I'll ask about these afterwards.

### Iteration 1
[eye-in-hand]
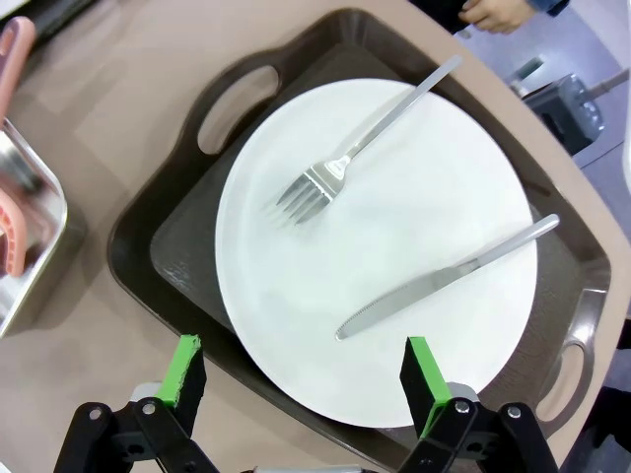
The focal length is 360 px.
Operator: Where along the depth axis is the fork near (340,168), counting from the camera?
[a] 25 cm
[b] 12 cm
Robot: a

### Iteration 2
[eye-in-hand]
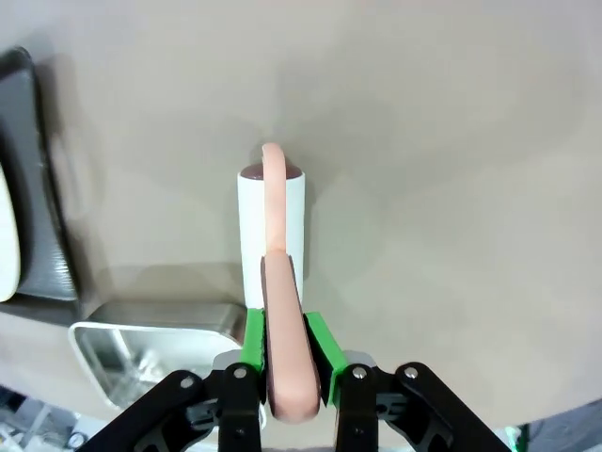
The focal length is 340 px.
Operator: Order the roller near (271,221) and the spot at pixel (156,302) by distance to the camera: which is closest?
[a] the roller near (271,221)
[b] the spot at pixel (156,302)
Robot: a
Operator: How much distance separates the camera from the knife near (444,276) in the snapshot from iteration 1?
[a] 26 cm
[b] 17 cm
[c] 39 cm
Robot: a
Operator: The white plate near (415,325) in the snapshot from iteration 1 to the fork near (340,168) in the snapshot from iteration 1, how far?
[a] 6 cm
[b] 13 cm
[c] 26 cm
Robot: b
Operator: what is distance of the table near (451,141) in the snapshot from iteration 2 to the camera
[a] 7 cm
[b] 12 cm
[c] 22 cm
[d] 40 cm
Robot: c
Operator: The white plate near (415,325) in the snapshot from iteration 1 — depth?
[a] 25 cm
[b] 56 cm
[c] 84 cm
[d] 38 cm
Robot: a
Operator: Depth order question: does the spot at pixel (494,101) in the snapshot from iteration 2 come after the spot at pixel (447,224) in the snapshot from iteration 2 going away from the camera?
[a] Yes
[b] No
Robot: b
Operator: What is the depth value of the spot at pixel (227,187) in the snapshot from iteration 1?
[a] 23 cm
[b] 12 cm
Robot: a
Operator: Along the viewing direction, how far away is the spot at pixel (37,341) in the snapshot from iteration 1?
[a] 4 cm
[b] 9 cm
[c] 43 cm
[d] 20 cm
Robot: d
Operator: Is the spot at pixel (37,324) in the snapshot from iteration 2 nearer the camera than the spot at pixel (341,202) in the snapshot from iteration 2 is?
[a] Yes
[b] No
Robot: b
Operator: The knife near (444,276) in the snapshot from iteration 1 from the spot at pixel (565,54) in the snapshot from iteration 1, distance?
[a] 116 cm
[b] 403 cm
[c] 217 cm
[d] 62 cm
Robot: c
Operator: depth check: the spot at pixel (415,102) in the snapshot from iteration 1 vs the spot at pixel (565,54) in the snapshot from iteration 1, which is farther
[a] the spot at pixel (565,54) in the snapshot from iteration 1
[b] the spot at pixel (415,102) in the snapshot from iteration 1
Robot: a
